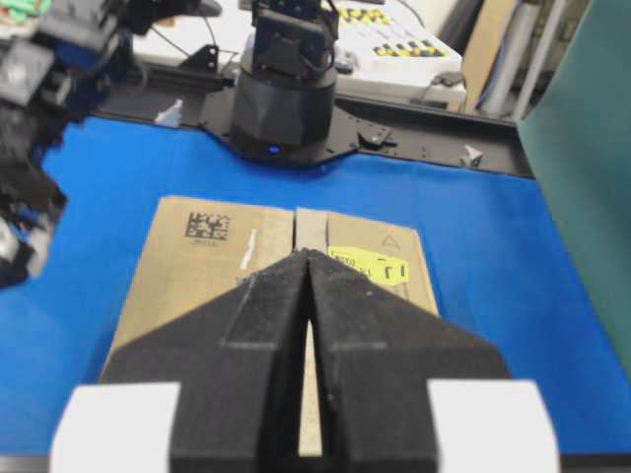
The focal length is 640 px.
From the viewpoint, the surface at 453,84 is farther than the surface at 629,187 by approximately 521mm.
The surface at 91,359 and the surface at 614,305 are 483mm apart.
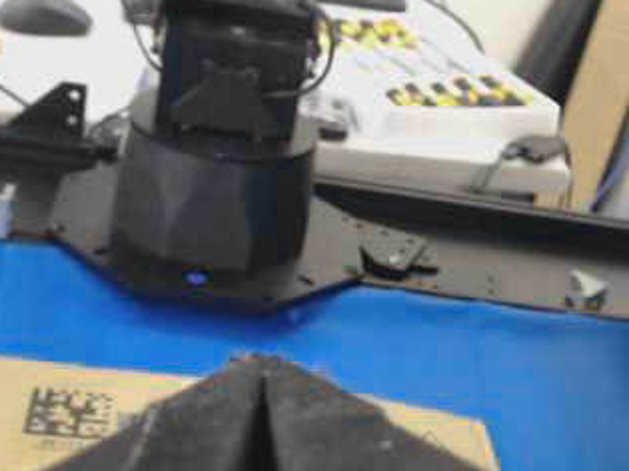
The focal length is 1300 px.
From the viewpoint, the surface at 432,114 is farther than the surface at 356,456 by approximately 1133mm.
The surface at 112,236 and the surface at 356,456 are 721mm apart.
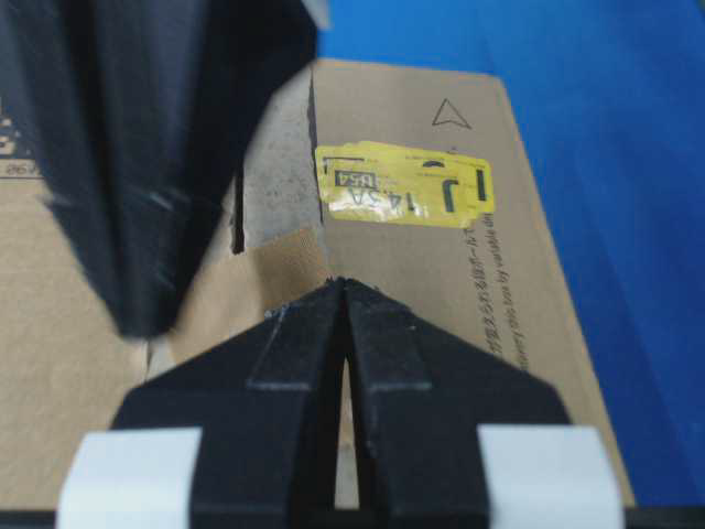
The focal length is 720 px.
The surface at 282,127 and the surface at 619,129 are 267mm apart.
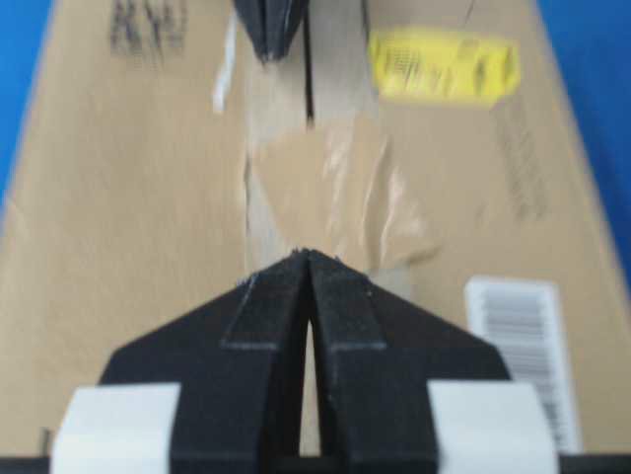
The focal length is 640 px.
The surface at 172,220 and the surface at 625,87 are 334mm apart.
